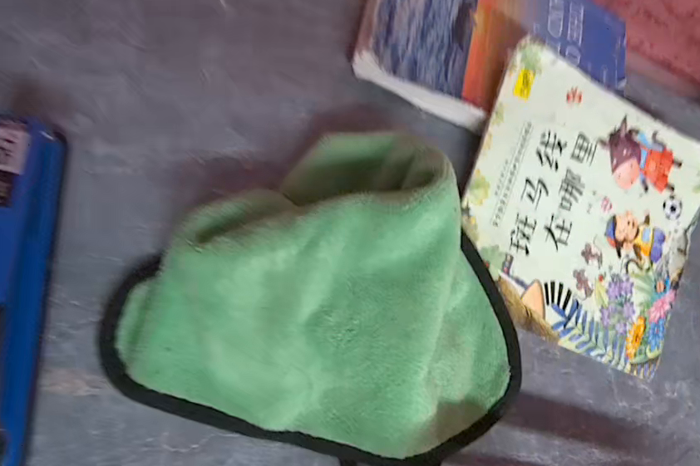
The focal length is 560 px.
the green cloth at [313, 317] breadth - 154 millimeters.
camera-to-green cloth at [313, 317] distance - 284 millimeters.
